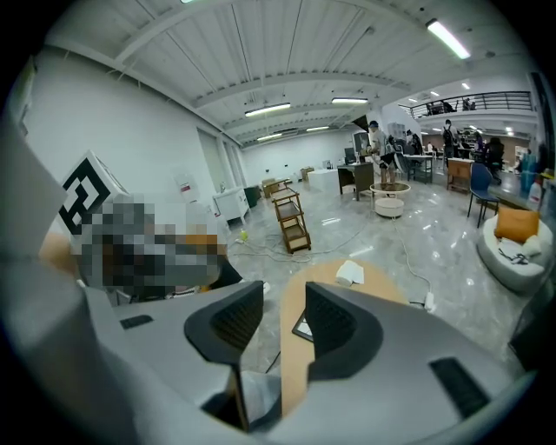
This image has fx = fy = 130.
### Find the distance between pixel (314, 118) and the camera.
Estimated at 4.6 m.

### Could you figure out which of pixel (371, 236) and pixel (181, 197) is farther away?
Pixel (181, 197) is deeper.

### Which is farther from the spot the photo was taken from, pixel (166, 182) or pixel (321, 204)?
Pixel (321, 204) is farther.

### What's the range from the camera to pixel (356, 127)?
It's 5.0 m away.

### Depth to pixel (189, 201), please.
About 1.6 m from the camera.

